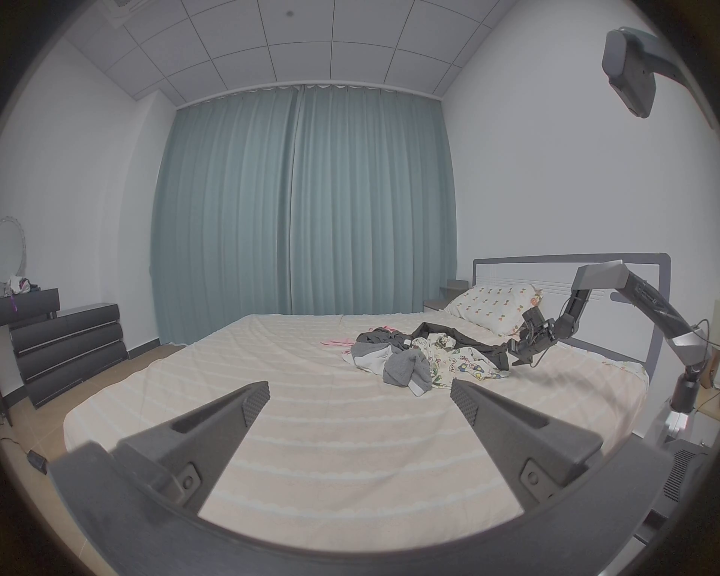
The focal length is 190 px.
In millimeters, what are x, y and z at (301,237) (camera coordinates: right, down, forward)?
(-516, -452, 1692)

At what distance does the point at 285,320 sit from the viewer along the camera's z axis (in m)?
1.36

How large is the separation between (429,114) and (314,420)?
9.323 ft

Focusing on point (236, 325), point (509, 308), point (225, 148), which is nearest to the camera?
point (509, 308)

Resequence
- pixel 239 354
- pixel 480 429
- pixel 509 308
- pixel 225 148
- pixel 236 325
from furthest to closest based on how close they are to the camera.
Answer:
pixel 225 148
pixel 236 325
pixel 509 308
pixel 239 354
pixel 480 429

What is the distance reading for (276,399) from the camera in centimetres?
47.2

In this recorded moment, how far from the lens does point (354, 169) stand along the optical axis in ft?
5.57

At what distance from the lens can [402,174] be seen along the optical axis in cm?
176.0

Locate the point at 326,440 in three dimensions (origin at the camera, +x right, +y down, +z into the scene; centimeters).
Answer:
(-6.7, 32.2, 34.2)

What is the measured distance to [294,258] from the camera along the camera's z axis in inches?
66.92

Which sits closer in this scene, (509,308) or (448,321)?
(509,308)

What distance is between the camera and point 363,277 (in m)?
1.80

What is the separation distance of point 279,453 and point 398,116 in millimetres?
2679

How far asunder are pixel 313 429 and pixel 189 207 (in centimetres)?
227.3

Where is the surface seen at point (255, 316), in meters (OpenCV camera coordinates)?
(-0.831, 0.231, 1.441)

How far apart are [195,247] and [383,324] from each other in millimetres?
1920

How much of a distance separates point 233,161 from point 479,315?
8.238 feet

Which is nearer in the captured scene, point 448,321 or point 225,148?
point 448,321

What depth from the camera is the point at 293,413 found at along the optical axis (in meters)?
0.42

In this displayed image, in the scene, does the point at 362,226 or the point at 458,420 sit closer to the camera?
the point at 458,420

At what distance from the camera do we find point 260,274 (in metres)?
1.68

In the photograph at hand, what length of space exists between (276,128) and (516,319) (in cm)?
257.6

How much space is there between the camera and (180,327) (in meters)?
1.62
